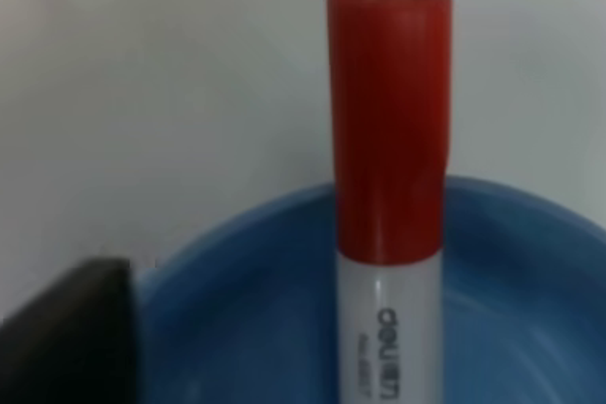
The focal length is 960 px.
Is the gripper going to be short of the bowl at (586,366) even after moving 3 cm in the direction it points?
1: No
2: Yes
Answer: 2
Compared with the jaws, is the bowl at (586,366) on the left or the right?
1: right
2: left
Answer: 1
